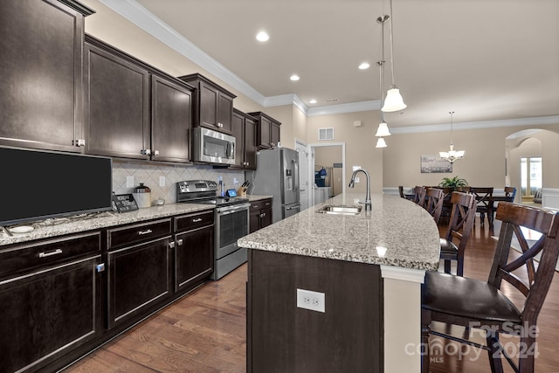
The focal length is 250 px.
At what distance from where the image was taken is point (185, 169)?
3293 millimetres

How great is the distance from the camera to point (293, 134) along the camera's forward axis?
213 inches

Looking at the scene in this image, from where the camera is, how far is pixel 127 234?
188 centimetres

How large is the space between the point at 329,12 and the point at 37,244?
10.5ft

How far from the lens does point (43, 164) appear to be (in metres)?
1.64

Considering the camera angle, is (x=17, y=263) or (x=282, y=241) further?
(x=17, y=263)

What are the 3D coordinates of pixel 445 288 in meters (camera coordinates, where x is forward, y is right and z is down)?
(1.28, 0.84, 0.52)

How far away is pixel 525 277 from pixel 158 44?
5.01 m

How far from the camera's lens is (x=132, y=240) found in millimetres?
1919

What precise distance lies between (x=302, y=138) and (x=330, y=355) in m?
5.36

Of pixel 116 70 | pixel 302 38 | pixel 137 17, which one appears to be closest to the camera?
pixel 116 70

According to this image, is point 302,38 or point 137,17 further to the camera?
point 302,38

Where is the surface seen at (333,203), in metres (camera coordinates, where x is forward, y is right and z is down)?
(2.68, 0.57, 0.18)

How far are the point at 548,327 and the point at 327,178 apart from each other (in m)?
6.86

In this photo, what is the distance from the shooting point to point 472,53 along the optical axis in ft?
12.1

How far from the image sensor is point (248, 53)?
3627 millimetres

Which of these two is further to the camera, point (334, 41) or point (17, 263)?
point (334, 41)

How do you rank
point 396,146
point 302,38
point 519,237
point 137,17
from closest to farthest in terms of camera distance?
1. point 519,237
2. point 137,17
3. point 302,38
4. point 396,146

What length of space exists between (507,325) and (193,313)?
2119 millimetres

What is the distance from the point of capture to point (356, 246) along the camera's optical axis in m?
1.01

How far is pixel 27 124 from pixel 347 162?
5.54 metres

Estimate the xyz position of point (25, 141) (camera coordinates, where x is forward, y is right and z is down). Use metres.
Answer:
(1.50, -1.50, -0.26)

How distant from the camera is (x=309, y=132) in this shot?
21.0 feet
